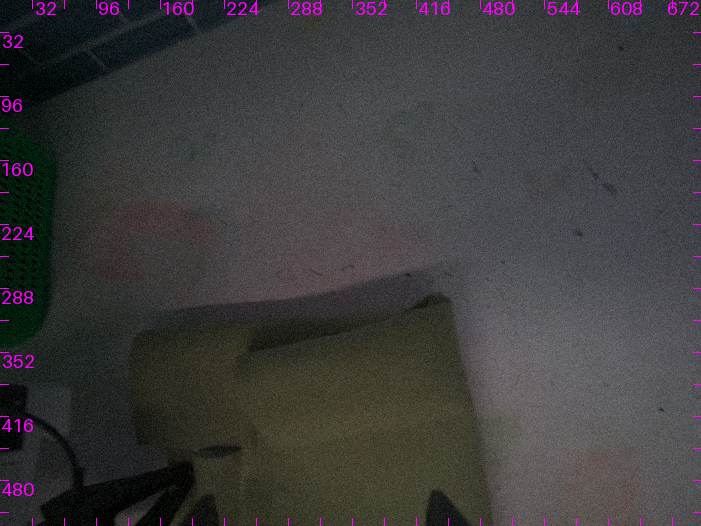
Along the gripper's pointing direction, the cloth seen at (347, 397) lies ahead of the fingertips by 100 mm.
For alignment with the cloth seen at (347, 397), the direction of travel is right.
